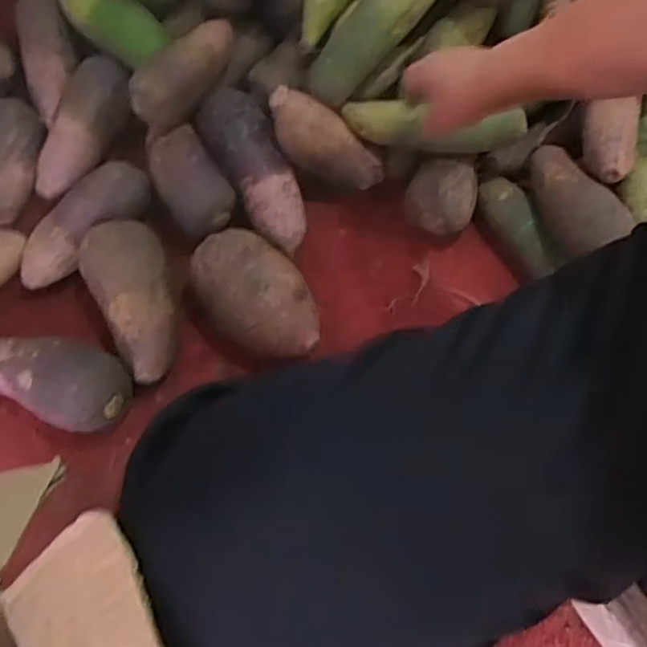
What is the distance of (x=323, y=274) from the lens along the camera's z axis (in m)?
0.725

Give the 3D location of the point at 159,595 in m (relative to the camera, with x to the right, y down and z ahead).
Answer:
(-0.050, 0.084, 0.193)

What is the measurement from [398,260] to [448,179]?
107 millimetres

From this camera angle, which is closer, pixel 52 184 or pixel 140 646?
pixel 140 646

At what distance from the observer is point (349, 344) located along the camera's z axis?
0.689m

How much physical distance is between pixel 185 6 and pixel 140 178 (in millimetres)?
239

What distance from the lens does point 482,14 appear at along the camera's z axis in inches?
27.08

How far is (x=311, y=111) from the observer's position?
0.668 m

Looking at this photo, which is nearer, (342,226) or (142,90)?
(142,90)

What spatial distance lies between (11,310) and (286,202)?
329 mm

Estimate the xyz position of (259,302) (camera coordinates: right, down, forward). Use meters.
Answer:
(-0.062, -0.021, 0.614)

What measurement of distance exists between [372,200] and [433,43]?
18.4cm

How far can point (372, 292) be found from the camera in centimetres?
71.8

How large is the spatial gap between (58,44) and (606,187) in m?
0.650

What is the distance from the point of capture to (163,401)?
660 mm

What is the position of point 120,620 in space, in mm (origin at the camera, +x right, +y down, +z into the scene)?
(-62, 90, 190)

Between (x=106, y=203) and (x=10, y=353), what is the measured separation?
0.187 meters

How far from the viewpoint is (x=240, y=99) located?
71.7cm

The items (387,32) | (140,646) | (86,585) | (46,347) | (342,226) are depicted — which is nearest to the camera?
(140,646)

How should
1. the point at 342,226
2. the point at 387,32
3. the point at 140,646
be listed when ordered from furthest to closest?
the point at 342,226, the point at 387,32, the point at 140,646

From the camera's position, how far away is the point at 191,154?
0.685m

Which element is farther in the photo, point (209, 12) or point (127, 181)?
point (209, 12)

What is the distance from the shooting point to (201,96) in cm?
69.2
